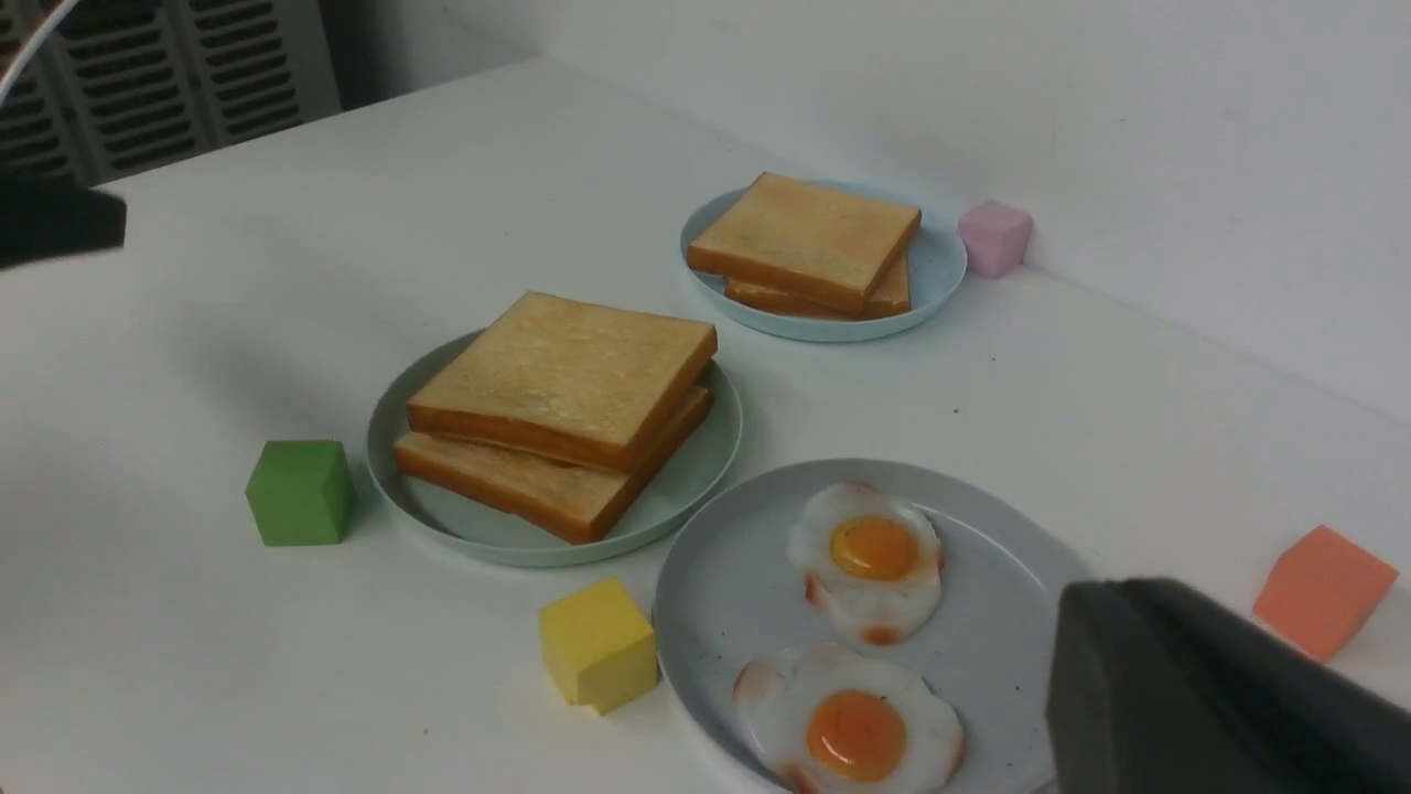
**Question:** Please work out how wide the yellow cube at (599, 643) is.
**Answer:** 4.6 centimeters

**Question:** width of the green cube at (300, 490)?
**Answer:** 4.9 centimeters

